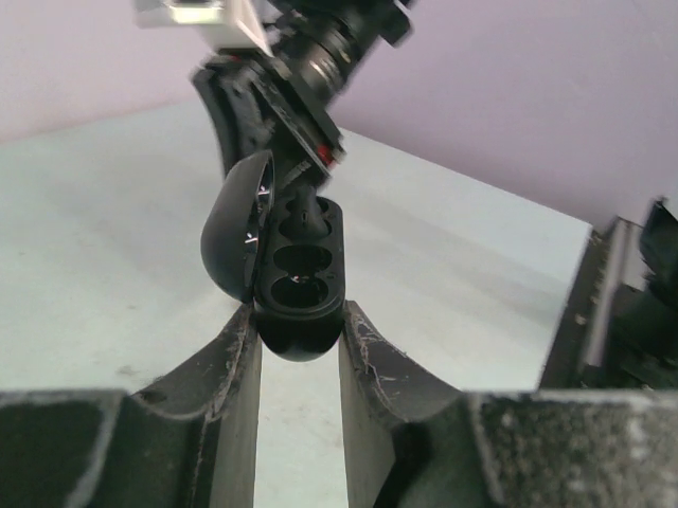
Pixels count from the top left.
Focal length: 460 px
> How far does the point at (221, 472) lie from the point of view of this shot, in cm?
7.0 cm
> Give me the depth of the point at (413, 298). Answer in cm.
47.4 cm
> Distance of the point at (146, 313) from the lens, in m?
0.387 m
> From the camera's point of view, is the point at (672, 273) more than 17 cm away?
yep
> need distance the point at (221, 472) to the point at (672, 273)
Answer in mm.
442 mm
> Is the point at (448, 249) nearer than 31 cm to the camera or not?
nope
